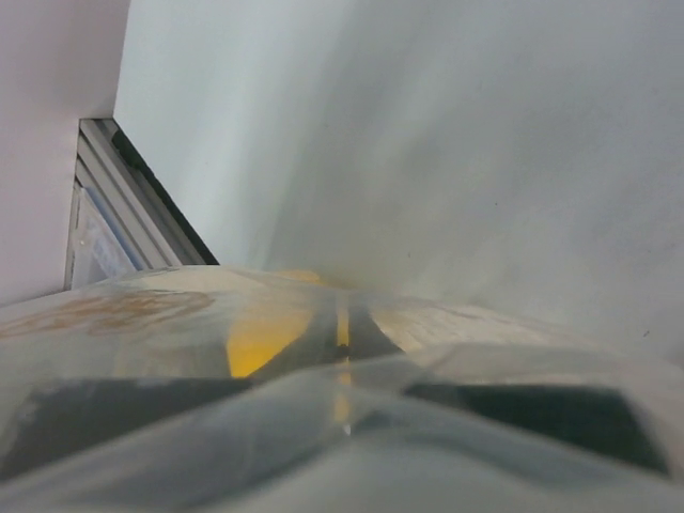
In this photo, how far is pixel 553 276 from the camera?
0.162 metres

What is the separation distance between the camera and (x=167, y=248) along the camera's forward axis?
35.1 centimetres

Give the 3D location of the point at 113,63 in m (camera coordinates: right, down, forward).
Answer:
(-0.207, -0.172, 0.378)

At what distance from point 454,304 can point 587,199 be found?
7.0 cm

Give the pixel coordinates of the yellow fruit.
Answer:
(258, 337)

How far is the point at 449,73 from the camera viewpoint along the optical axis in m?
0.172

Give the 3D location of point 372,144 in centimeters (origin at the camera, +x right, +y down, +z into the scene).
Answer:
(1.4, -5.3, 20.1)

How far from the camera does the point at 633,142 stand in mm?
139

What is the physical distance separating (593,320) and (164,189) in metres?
0.324

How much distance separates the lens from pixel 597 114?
14.3 centimetres

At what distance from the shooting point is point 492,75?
0.162 m

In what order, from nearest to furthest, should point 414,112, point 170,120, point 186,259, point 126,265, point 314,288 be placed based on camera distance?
1. point 414,112
2. point 314,288
3. point 170,120
4. point 186,259
5. point 126,265

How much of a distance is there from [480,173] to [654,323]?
0.082m

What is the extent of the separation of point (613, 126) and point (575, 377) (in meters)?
0.091

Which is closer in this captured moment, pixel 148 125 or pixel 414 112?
pixel 414 112

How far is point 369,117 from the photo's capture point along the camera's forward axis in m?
0.199

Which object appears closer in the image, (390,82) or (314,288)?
(390,82)

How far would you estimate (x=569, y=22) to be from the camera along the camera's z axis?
0.143 meters
